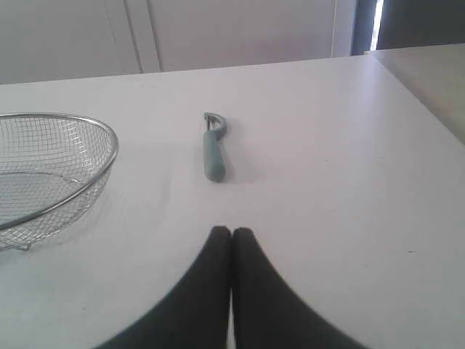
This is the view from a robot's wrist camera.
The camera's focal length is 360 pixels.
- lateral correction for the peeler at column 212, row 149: Left
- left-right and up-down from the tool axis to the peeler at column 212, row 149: Left 19 mm; down 66 mm
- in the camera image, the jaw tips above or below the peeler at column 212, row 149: Below
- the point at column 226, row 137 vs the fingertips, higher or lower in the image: Higher
